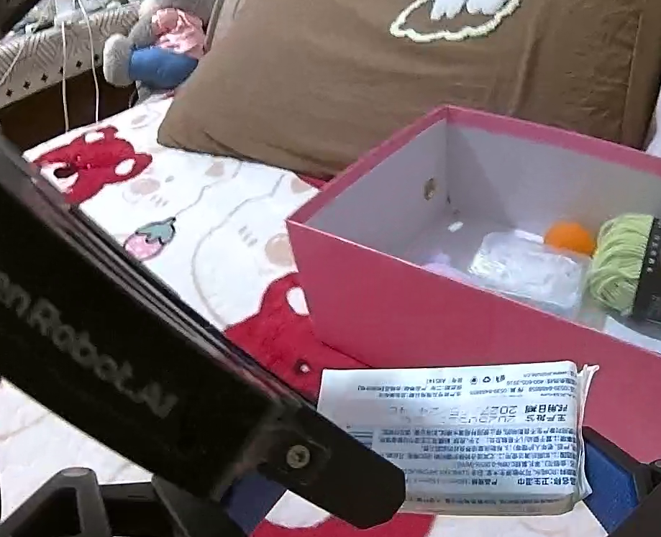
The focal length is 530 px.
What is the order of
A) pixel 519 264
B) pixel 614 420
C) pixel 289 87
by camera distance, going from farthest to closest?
pixel 289 87, pixel 519 264, pixel 614 420

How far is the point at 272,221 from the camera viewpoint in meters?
0.536

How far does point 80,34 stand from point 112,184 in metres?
0.739

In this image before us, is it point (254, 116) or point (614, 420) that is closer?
point (614, 420)

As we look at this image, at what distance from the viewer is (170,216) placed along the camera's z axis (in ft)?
1.896

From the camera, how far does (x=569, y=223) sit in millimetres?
400

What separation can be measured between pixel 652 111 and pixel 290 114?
14.86 inches

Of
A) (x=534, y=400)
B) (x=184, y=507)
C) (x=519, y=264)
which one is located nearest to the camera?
(x=184, y=507)

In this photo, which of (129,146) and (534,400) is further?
(129,146)

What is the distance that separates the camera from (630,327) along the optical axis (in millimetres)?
349

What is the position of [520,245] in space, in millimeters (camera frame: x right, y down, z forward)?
(145, -19, 395)

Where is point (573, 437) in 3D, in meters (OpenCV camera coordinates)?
(0.054, 0.038, 0.109)

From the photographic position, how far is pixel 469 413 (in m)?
0.123

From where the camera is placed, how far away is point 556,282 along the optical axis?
362mm

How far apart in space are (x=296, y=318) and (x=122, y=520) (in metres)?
0.332

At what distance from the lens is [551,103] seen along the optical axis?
1.331ft

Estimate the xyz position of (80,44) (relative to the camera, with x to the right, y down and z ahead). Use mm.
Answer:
(-631, -551, 1140)

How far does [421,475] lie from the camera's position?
12.1cm

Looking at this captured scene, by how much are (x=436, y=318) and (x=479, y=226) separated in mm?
207

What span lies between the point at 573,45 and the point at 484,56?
82mm

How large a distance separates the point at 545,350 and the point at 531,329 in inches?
0.55

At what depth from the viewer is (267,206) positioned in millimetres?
559
